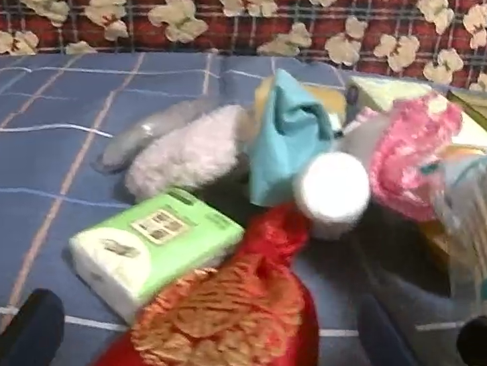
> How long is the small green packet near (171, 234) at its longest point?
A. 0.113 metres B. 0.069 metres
B
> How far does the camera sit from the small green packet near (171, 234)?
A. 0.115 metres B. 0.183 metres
B
